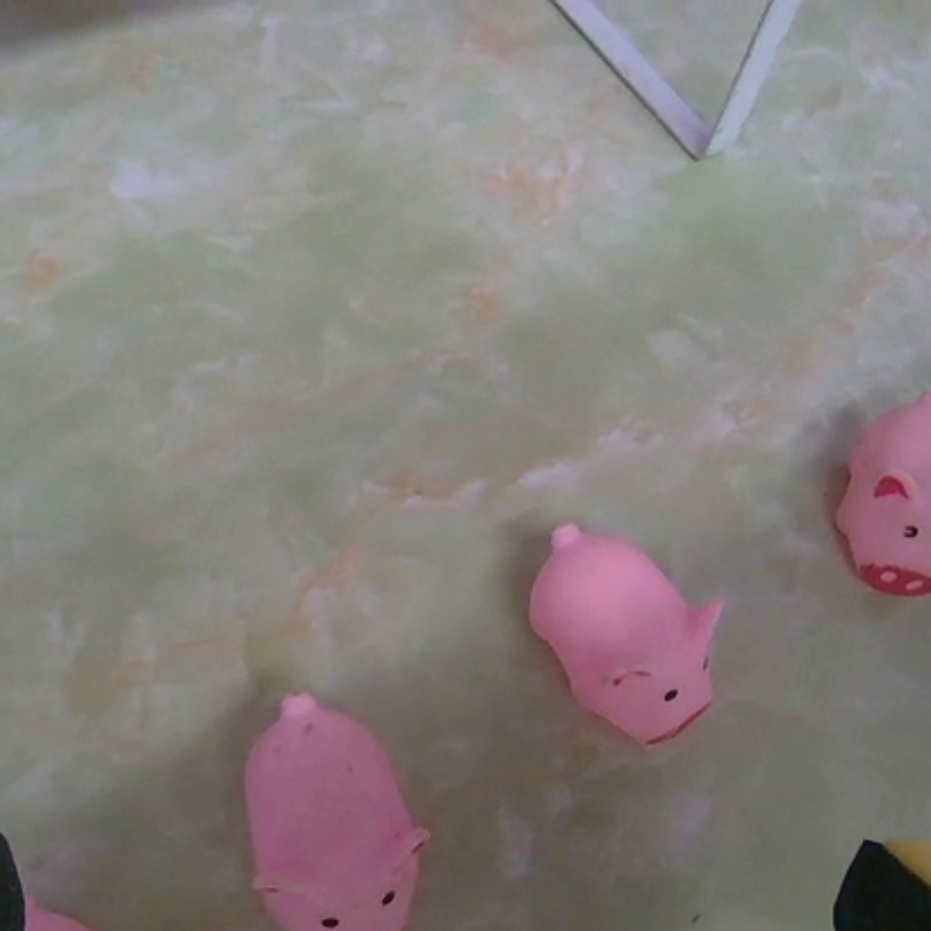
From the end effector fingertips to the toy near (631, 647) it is 99 mm.
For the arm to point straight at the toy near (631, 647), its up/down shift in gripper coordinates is 36 mm down.
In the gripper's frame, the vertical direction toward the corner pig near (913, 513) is down.
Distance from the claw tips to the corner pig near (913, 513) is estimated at 163 mm.
